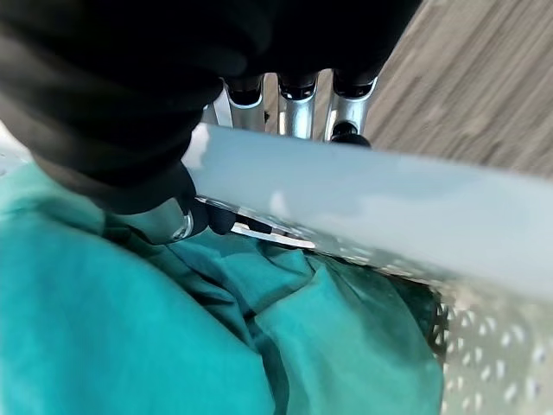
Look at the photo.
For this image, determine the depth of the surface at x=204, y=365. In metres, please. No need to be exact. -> 0.11 m
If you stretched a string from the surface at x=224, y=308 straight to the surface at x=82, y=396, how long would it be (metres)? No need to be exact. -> 0.06 m
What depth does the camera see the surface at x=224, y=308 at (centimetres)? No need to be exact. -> 14 cm
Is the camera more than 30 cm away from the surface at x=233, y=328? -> No
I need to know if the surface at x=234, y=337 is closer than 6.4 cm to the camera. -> No
